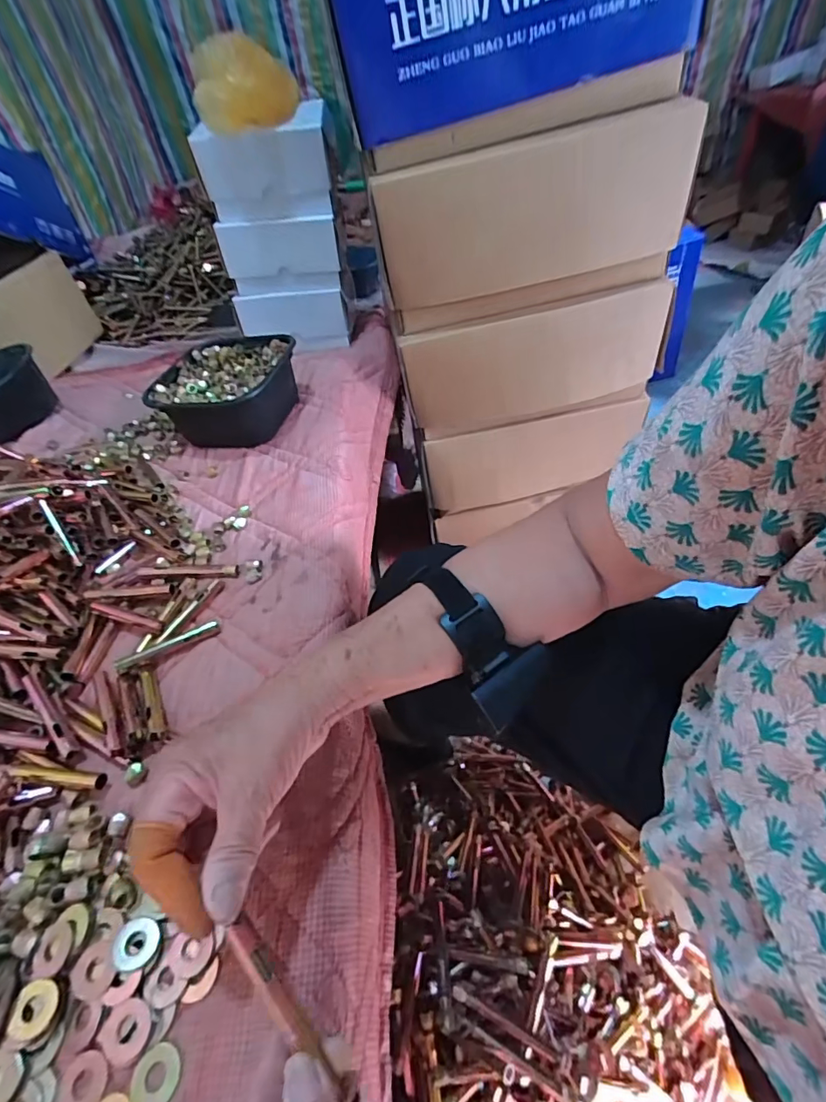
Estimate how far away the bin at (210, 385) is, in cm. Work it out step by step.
Opposite edges: (143, 394), (298, 393)
Real span ≈ 20.9 cm
Span in the image = √((298 − 143)² + (394 − 393)²) = 155 px
Focal length ≈ 490 px
Distance = focal length × real span / span in the image = 490 × 20.9 / 155 = 66.1 cm
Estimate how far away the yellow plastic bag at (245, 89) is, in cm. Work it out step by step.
Opposite edges: (193, 93), (300, 94)
Real span ≈ 14.5 cm
Span in the image = √((300 − 193)² + (94 − 93)²) = 107 px
Distance = focal length × real span / span in the image = 490 × 14.5 / 107 = 66.4 cm
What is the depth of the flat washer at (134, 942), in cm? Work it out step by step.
Opposite edges: (136, 917), (136, 971)
Real span ≈ 3.1 cm
Span in the image = 971 − 917 = 54 px
Distance = focal length × real span / span in the image = 490 × 3.1 / 54 = 28.1 cm
